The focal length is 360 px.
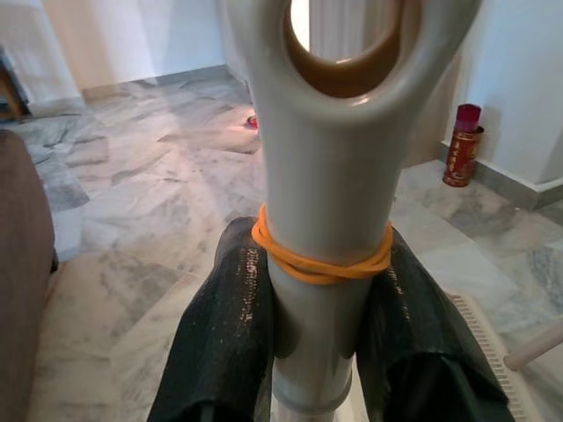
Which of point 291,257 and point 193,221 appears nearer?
point 291,257

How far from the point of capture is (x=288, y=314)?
0.223 ft

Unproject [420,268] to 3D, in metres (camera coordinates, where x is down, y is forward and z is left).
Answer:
(0.013, 0.079, -0.030)

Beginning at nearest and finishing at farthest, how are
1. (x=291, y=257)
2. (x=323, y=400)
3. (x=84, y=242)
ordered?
(x=291, y=257)
(x=323, y=400)
(x=84, y=242)

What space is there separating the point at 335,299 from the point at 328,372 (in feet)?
0.088

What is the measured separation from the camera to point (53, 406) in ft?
2.792

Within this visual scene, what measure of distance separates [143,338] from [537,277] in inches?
44.11

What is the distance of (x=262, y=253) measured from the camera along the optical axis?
72 mm

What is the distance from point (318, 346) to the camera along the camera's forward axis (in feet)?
0.237

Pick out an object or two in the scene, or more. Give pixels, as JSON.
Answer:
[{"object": "orange band", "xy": [319, 265]}]

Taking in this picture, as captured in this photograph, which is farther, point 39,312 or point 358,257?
point 39,312

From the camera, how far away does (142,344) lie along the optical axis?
0.948 metres

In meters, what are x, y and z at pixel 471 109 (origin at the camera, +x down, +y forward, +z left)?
(-0.359, 1.279, -0.675)

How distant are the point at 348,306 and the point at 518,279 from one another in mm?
1179

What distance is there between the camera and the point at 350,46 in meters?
1.250

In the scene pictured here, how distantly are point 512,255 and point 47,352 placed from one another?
1.366m

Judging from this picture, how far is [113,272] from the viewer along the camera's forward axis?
3.839 ft

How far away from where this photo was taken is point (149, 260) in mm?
1200
